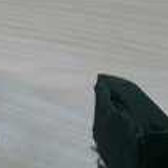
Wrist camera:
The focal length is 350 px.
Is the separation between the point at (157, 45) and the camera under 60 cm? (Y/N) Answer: Y
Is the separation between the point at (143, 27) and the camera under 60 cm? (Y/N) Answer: Y
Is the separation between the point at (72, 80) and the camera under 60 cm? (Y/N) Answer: Y
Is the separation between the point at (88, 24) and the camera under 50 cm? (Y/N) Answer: Y
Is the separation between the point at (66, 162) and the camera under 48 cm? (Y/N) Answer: Y
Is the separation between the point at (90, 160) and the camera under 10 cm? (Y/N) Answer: N
